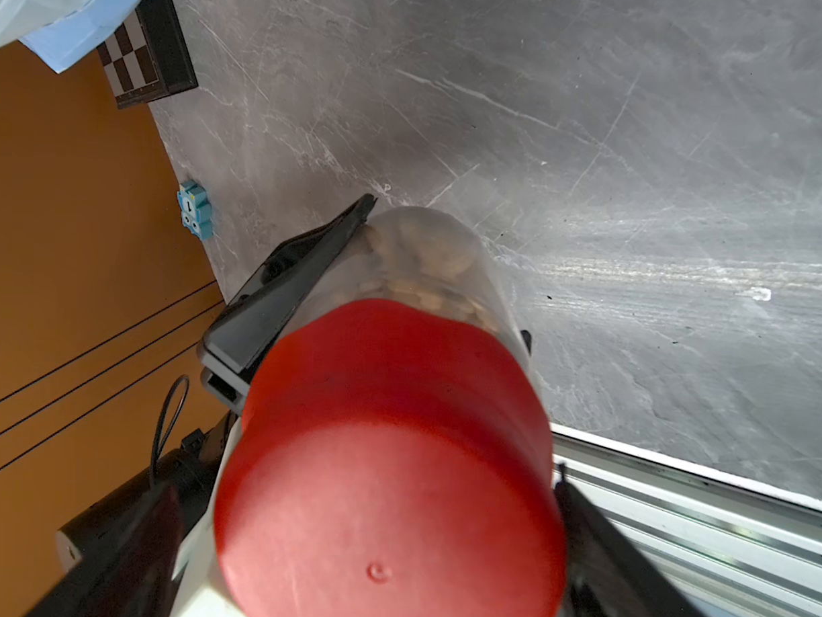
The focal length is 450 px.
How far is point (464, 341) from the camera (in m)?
0.084
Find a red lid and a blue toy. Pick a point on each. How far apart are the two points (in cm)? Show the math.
Red lid: pixel (393, 535), depth ~ 7.4 cm
Blue toy: pixel (196, 210), depth ~ 61.7 cm
Gap across the image ~ 25.1 cm
Depth gap = 61.7 - 7.4 = 54.3 cm
Distance = sqrt(gap across the image**2 + depth gap**2) = sqrt(25.1**2 + 54.3**2) = 59.8 cm
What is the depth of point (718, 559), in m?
0.321
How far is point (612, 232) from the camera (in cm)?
27.9
